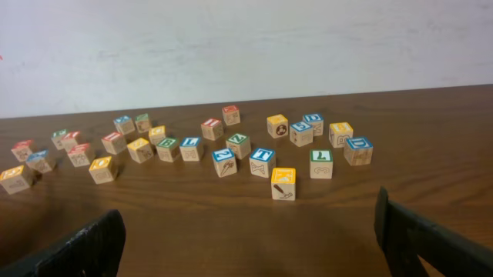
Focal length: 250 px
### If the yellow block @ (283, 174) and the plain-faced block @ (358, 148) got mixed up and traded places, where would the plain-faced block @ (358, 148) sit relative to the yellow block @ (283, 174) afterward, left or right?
left

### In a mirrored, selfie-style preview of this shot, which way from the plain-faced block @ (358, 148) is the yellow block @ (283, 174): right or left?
right

